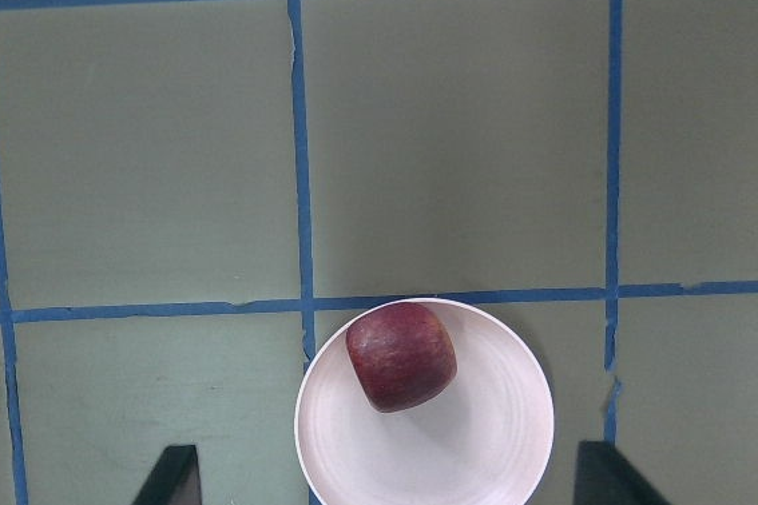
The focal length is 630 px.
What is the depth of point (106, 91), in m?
0.477
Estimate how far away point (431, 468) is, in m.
0.503
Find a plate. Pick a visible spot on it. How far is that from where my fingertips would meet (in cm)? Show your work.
Where the fingertips would meet: at (386, 460), depth ≈ 15.9 cm
Plate: at (427, 477), depth ≈ 50.3 cm
Forward = object depth − fingertip depth = 50.3 − 15.9 = 34.4 cm
Right of the fingertips ≈ 5.8 cm
Down from the fingertips ≈ 9.7 cm
Straight-line distance = √(forward² + right² + down²) = √(34.4² + 5.8² + 9.7²) = 36.2 cm
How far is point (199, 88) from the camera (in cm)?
47.7
